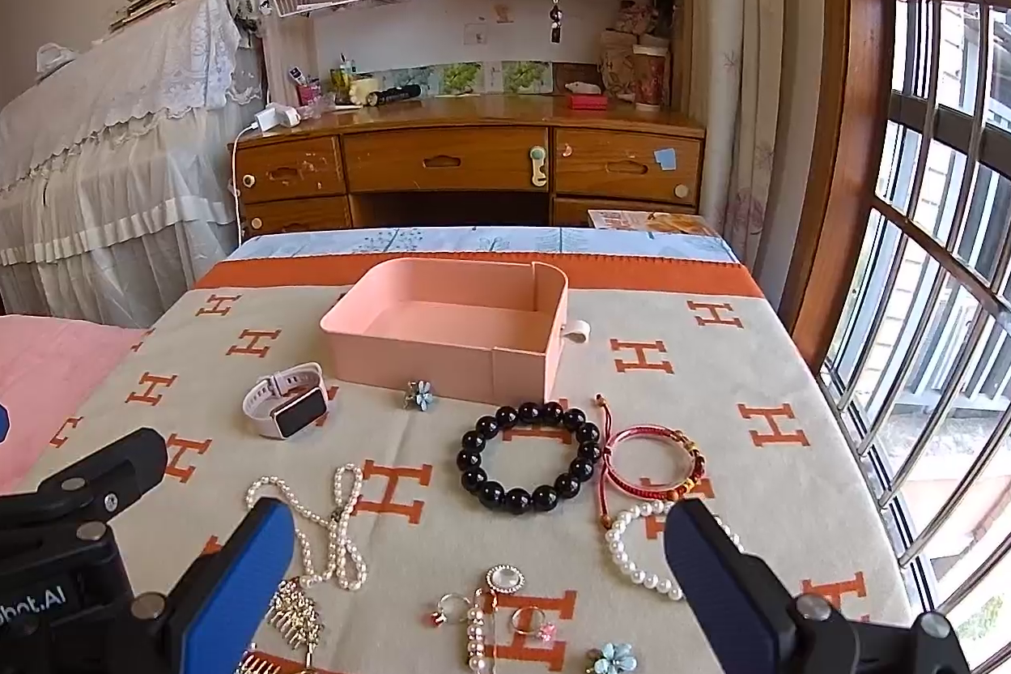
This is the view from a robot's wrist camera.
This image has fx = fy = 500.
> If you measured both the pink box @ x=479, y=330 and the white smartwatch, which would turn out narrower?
white smartwatch
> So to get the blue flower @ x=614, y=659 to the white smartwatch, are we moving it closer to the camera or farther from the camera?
farther
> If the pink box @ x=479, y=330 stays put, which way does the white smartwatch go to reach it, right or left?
right
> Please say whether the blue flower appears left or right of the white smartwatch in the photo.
right
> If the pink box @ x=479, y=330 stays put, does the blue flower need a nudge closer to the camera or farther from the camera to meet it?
farther
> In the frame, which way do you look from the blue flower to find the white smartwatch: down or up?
up
